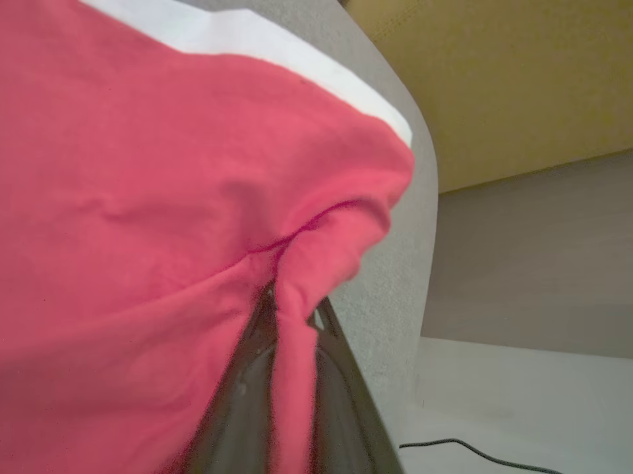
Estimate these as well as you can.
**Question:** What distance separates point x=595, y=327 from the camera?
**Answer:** Somewhere near 16.9in.

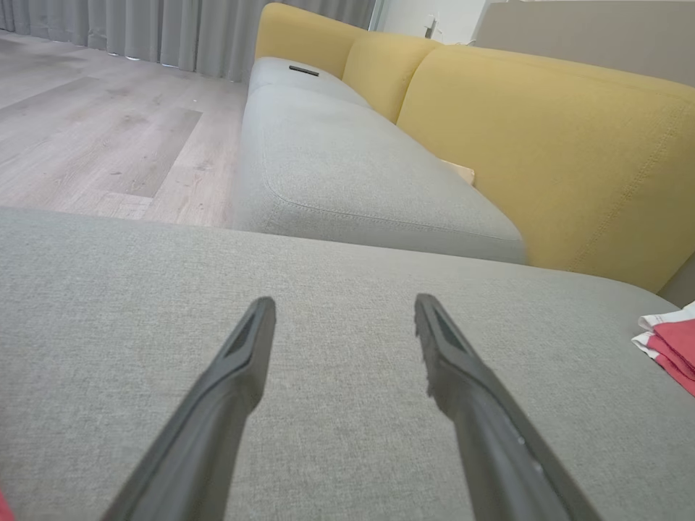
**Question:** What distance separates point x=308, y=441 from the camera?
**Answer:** Somewhere near 7.1in.

